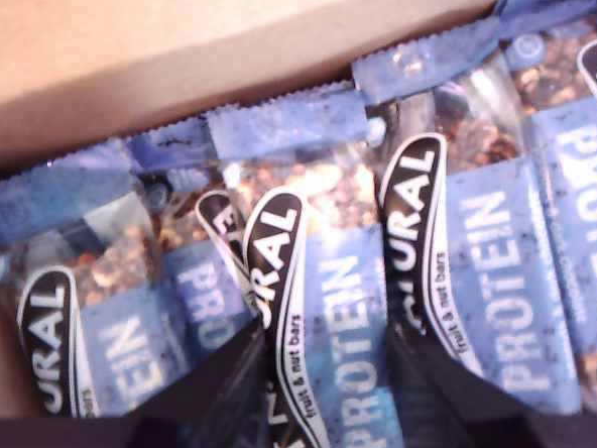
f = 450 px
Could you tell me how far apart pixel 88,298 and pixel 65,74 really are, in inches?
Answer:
2.4
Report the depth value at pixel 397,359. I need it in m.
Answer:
0.109
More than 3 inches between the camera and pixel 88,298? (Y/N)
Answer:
Y
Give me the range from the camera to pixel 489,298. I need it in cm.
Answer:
12.0
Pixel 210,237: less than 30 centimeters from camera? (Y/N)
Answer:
Y
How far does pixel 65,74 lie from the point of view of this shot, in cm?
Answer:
8.9
